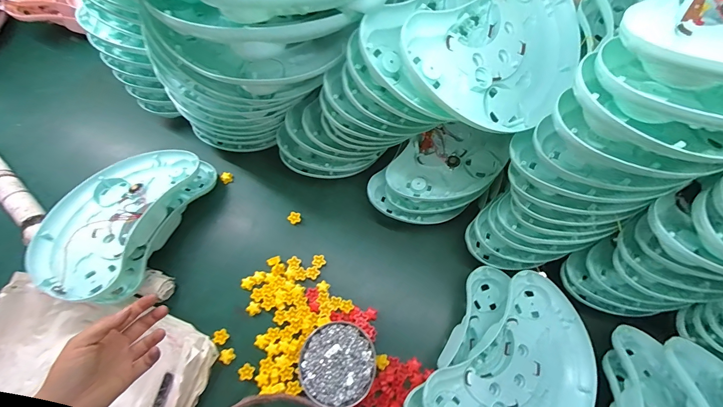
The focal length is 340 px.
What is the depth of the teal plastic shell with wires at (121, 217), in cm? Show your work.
Edges: (170, 150), (60, 299)
True span: about 37.3 cm
Span in the image = sqrt((170 - 60)^2 + (299 - 150)^2) = 185 px
Distance = focal length * true span / span in the image = 340 * 37.3 / 185 = 68.6 cm
